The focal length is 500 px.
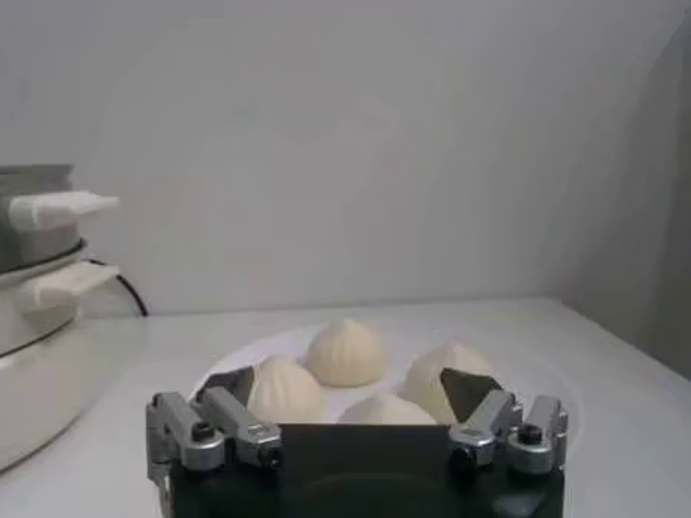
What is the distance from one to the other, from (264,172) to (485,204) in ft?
1.039

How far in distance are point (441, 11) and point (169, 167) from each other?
417 millimetres

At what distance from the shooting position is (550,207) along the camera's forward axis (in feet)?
2.397

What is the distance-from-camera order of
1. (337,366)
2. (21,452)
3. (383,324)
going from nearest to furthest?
(21,452), (337,366), (383,324)

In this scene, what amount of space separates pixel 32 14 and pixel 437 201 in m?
0.586

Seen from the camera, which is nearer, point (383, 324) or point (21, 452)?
point (21, 452)

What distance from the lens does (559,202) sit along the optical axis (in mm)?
731

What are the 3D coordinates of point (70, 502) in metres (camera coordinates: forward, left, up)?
(0.321, 0.184, -0.162)

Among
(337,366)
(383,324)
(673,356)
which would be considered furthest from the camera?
(673,356)

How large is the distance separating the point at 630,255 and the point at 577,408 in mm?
478

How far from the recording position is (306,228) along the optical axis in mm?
710

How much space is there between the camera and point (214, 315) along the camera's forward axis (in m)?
0.708

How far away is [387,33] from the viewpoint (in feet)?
2.157

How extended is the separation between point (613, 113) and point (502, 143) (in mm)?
160

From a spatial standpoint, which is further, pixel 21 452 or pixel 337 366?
pixel 337 366

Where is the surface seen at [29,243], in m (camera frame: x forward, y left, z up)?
(0.348, 0.227, 0.011)

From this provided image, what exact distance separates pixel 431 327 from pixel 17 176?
0.463m

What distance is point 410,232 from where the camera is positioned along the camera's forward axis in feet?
2.371

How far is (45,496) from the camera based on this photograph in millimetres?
326

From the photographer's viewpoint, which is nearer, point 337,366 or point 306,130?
point 337,366

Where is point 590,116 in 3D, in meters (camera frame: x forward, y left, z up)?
(0.705, -0.340, 0.197)

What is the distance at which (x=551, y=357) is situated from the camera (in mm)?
528

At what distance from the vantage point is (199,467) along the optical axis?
13.7 cm
